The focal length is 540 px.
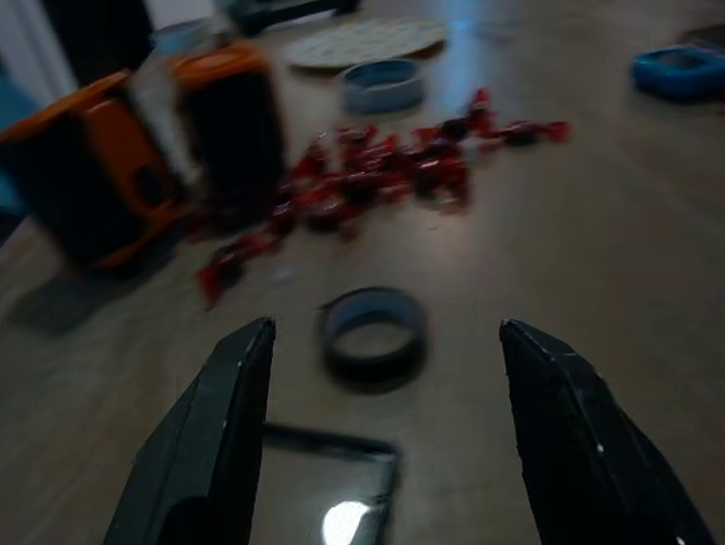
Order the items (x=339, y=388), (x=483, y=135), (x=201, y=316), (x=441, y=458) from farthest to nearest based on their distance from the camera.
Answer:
(x=483, y=135) → (x=201, y=316) → (x=339, y=388) → (x=441, y=458)

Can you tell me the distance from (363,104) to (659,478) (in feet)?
1.426

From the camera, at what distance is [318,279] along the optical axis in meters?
0.286

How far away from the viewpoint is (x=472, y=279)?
0.267 metres

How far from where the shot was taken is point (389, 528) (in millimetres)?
172

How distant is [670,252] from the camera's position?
26.1 centimetres

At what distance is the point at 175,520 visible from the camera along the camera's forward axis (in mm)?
65

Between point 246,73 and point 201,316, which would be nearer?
point 201,316

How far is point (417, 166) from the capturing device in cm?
35.2

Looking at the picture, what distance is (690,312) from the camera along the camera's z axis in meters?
0.228

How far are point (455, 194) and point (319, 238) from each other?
0.295 feet

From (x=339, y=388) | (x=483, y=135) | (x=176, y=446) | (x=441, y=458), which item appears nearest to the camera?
(x=176, y=446)

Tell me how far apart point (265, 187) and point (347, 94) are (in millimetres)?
164

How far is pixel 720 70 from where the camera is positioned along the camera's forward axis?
38.8 centimetres

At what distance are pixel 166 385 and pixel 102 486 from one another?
0.164 ft

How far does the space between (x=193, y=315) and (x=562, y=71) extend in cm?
39.0

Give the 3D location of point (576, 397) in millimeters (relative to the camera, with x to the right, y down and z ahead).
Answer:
(32, 19, 80)

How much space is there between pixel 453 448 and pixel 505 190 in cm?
18.8

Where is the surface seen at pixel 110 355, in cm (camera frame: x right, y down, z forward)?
(-12.3, 4.1, 25.8)

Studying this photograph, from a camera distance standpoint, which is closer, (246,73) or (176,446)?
(176,446)

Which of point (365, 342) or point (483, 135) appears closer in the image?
point (365, 342)

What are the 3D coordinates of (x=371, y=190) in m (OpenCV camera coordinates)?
(0.006, -0.053, 0.345)

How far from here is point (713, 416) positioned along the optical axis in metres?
0.188
